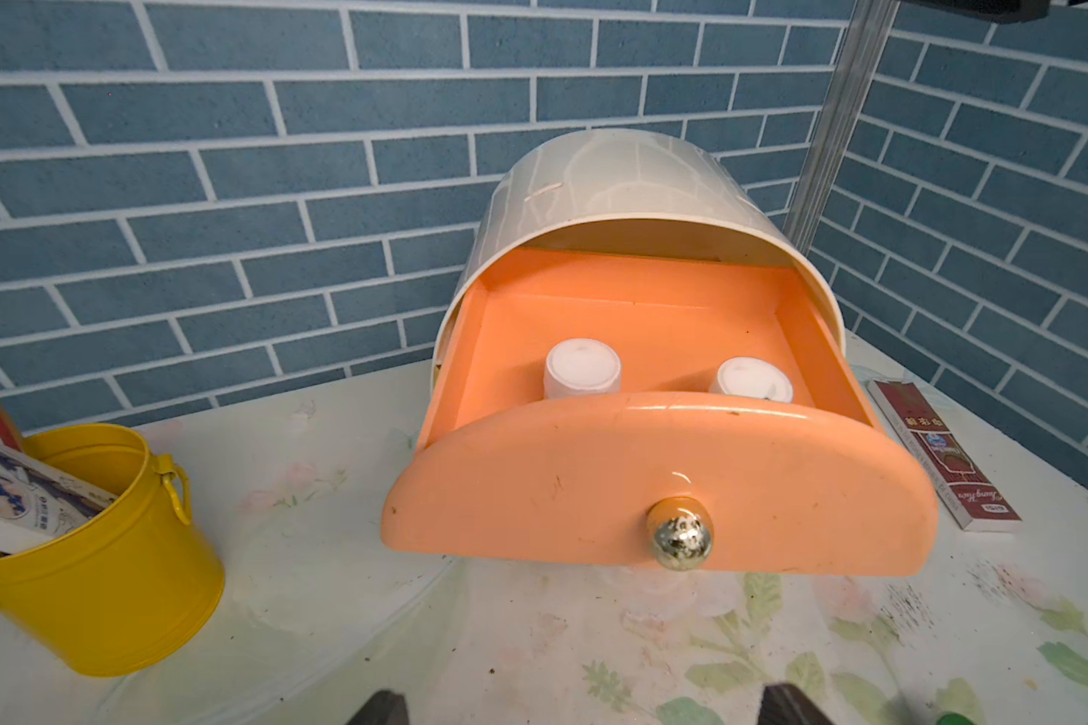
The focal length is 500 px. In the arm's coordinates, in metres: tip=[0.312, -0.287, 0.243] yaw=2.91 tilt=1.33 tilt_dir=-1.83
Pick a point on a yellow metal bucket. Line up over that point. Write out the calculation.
Yellow metal bucket: pixel (121, 590)
Spot straight below the gripper: below the picture
Offset right in the picture ≈ -0.244 m
Offset up in the picture ≈ 0.113 m
Picture right, in the arm's axes = (cos(yaw), sin(yaw)) = (cos(2.91), sin(2.91)) = (-0.973, 0.230)
Picture up, in the arm's axes = (-sin(yaw), cos(yaw)) = (-0.230, -0.973)
Move = offset right · picture right + offset up · picture up = -0.244 · (-0.973, 0.230) + 0.113 · (-0.230, -0.973) = (0.211, -0.166) m
Target = tip + move = (0.312, -0.287) + (0.211, -0.166) = (0.523, -0.453) m
Distance to move = √(0.211² + (-0.166)²) = 0.268 m
Already lined up (within 0.02 m)? 0.268 ≥ 0.02, so no
